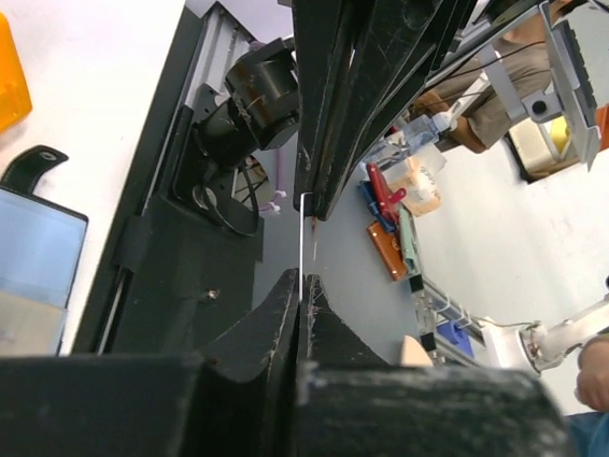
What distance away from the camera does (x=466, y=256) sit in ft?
8.50

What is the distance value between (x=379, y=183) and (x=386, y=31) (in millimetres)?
668

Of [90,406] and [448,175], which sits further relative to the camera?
[448,175]

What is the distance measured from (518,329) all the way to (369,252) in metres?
0.44

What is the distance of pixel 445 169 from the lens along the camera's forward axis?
288.8 centimetres

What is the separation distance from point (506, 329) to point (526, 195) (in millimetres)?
1867

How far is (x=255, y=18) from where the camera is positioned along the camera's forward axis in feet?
2.26

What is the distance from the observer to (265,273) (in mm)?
478

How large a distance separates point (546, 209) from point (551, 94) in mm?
1997

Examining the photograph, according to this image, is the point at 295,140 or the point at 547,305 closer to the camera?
the point at 295,140

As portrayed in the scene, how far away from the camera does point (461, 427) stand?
0.097 ft

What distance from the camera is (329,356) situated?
0.252ft

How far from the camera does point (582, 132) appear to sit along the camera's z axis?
0.56 meters

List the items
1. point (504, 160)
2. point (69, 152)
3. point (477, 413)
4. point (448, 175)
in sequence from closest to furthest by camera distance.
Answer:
point (477, 413) < point (69, 152) < point (504, 160) < point (448, 175)

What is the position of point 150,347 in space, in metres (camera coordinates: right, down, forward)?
(-0.120, 0.093, 0.331)

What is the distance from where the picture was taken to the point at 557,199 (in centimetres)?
237.4

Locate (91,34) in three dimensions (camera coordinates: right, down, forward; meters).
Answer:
(-0.215, -0.196, 0.433)
